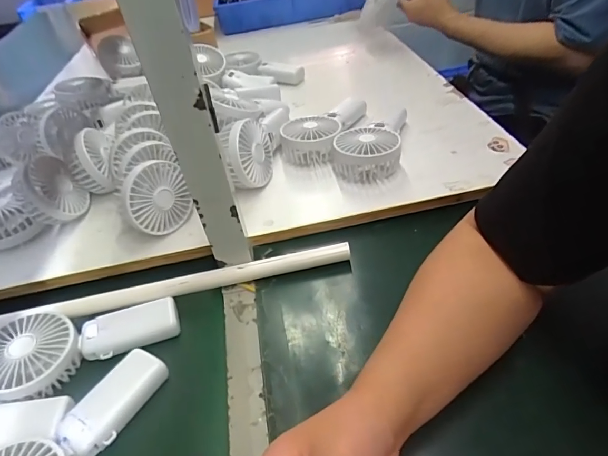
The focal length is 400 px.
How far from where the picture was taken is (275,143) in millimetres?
589

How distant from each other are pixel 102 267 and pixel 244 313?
0.605ft

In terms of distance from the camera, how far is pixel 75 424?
0.336 meters

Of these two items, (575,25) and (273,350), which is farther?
(575,25)

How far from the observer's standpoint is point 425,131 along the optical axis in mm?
603

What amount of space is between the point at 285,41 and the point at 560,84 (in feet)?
2.189

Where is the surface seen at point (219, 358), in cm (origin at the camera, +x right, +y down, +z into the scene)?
(-9.0, 13.9, 43.2)

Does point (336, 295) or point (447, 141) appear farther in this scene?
point (447, 141)

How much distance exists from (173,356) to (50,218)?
0.828 feet

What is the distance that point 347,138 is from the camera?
1.758 ft

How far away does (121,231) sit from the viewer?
0.508m

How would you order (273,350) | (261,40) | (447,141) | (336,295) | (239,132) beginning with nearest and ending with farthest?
(273,350)
(336,295)
(239,132)
(447,141)
(261,40)

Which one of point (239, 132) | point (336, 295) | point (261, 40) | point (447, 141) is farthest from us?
point (261, 40)

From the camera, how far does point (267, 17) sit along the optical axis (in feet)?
3.586

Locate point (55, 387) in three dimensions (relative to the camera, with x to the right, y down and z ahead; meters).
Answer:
(-0.237, 0.152, 0.385)

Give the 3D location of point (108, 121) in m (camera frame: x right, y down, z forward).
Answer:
(-0.337, -0.184, 0.698)

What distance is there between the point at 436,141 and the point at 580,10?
36.3cm

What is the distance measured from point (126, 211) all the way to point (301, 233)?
0.668 feet

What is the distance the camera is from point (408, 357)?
29.6 centimetres

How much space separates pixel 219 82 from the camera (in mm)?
733

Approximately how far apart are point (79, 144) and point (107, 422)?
0.355 m

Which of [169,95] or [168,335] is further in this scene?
[168,335]

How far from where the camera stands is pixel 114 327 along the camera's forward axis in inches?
16.05
